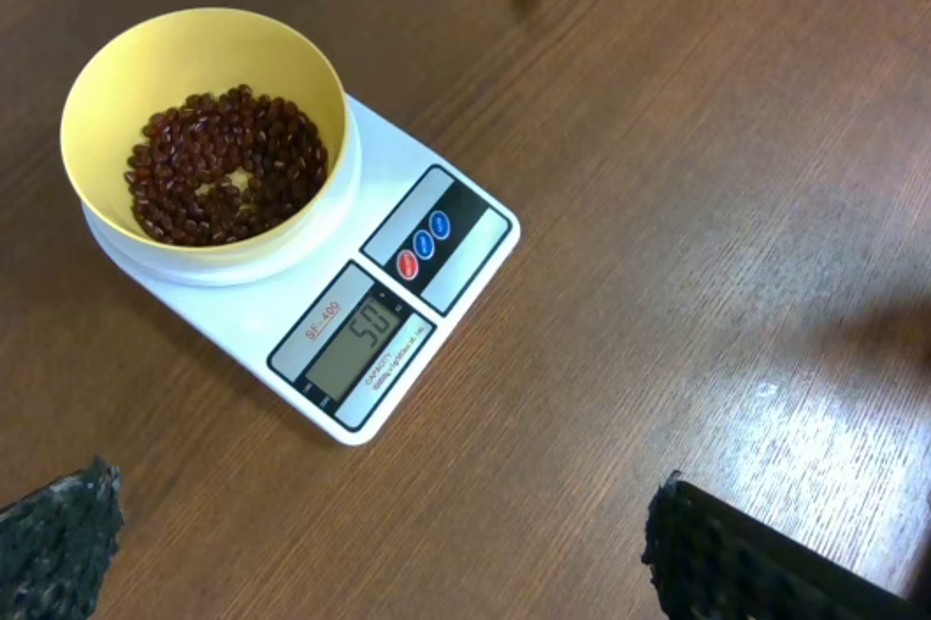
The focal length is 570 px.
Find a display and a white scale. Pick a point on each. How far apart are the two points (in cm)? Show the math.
Display: pixel (369, 327), depth ~ 28.6 cm
White scale: pixel (334, 315), depth ~ 28.3 cm
Gap across the image ~ 1.8 cm
Depth gap = 28.6 - 28.3 = 0.3 cm
Total distance = sqrt(gap across the image**2 + depth gap**2) = sqrt(1.8**2 + 0.3**2) = 1.8 cm
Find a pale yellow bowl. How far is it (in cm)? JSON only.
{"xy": [199, 50], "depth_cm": 27.9}
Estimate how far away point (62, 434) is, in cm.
27.7
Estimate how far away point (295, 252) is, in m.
0.279
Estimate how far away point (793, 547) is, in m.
0.070
